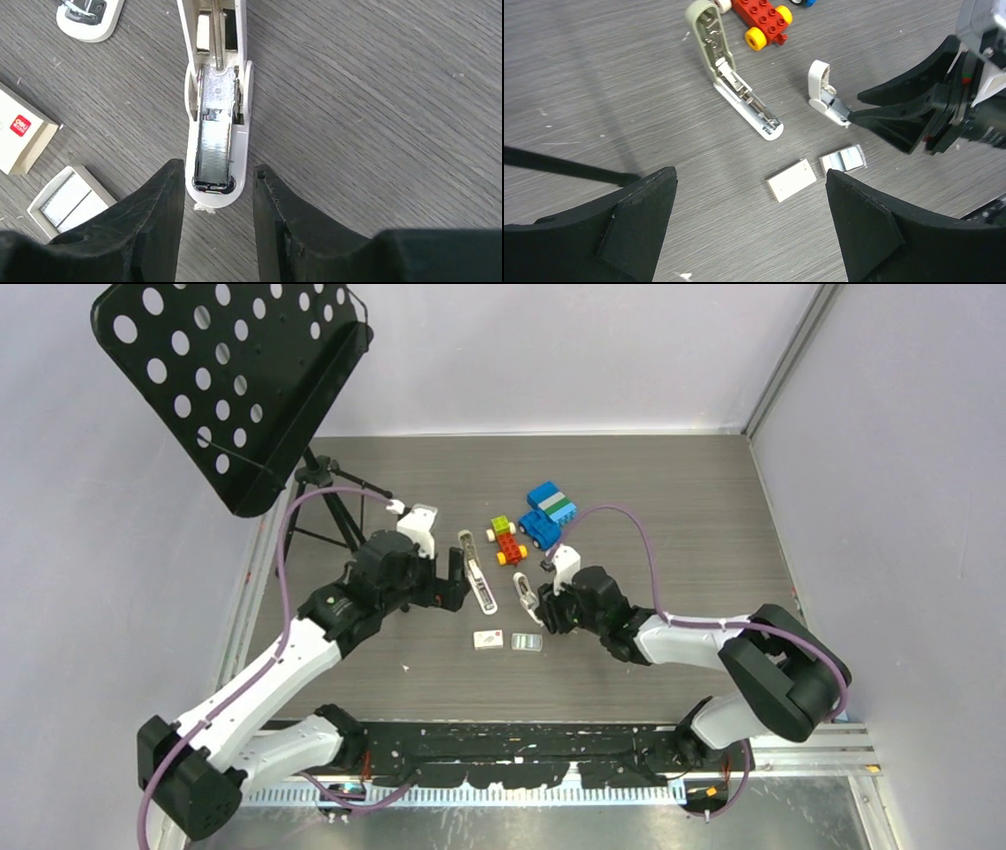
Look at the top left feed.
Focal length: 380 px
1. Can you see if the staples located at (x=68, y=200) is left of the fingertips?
Yes.
